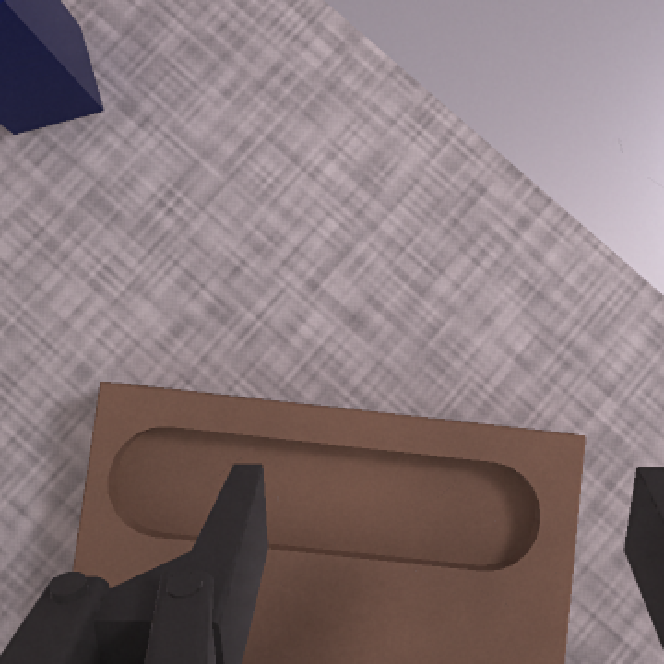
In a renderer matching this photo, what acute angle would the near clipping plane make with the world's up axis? 85 deg
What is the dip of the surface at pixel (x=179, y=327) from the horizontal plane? 0 deg
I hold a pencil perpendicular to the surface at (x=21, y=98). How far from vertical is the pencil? 90 deg
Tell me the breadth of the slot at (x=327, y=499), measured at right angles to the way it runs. 2.6 centimeters
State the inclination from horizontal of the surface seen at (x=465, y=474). 0 deg
